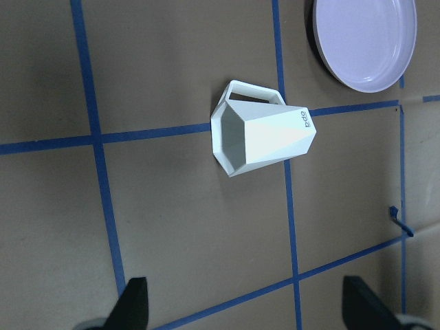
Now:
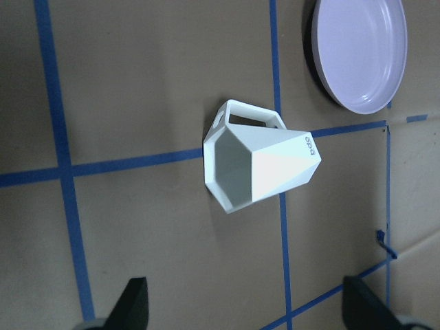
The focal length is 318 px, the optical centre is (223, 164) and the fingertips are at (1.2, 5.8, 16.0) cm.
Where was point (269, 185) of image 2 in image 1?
[263, 151]
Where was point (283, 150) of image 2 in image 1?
[276, 121]
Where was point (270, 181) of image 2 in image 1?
[265, 148]
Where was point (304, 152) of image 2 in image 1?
[298, 124]
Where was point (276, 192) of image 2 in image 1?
[271, 159]
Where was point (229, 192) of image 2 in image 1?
[232, 160]
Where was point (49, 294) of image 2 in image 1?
[85, 234]
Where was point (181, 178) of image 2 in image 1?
[191, 148]
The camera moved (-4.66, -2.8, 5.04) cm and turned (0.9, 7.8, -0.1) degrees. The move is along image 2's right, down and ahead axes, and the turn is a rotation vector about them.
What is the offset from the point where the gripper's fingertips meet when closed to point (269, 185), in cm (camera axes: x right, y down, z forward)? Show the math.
In image 1: (263, 151)
Lens distortion: small
Without the rotation = (263, 151) rotated by (-0.9, -7.8, 0.1) degrees = (220, 156)
Disparity in x = 220 - 269 = -49 px
Pixels from centre = 220 - 223 = -3 px
Depth = (focal length * move right - pixels from centre * move ahead) / disparity = (318 * (-4.66) - (-3) * 5.04) / (-49) = (-1481.88 - (-15.12)) / (-49) = -1466.76 / (-49) = 29.9 cm
Right of the camera = (x - centre x) * depth / focal length = (269 - 223) * 29.9 / 318 = 4.3 cm
Down from the camera = (y - centre y) * depth / focal length = (185 - 164) * 29.9 / 318 = 2.0 cm
Offset = (right, down, depth) - fingertips = (4.3, 2.0, 29.9) - (1.2, 5.8, 16.0) = (3.1, -3.8, 13.9) cm
If I closed now, would that point be between the fingertips? no
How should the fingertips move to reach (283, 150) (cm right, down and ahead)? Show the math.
In image 1: (276, 121)
Lens distortion: small
Without the rotation = (276, 121) rotated by (-0.9, -7.8, 0.1) degrees = (232, 127)
Disparity in x = 232 - 283 = -51 px
Pixels from centre = 232 - 223 = 9 px
Depth = (focal length * move right - pixels from centre * move ahead) / disparity = (318 * (-4.66) - 9 * 5.04) / (-51) = (-1481.88 - 45.36) / (-51) = -1527.24 / (-51) = 29.9 cm
Right of the camera = (x - centre x) * depth / focal length = (283 - 223) * 29.9 / 318 = 5.6 cm
Down from the camera = (y - centre y) * depth / focal length = (150 - 164) * 29.9 / 318 = -1.3 cm
Offset = (right, down, depth) - fingertips = (5.6, -1.3, 29.9) - (1.2, 5.8, 16.0) = (4.4, -7.1, 13.9) cm
If I closed now, would that point be between the fingertips? no
